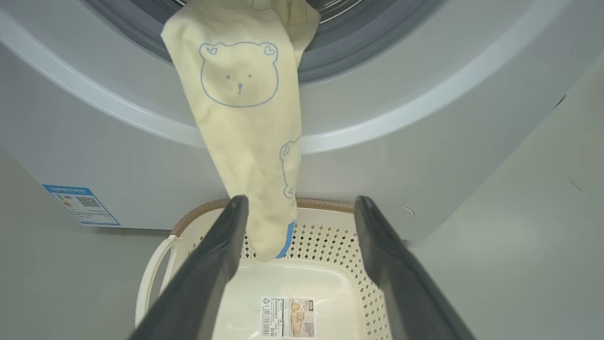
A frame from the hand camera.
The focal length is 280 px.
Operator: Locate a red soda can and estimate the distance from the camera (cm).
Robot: not found
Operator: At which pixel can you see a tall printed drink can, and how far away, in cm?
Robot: can't see any tall printed drink can
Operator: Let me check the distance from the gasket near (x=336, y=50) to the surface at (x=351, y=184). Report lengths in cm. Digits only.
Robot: 17.6
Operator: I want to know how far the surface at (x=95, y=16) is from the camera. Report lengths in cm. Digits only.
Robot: 21.4
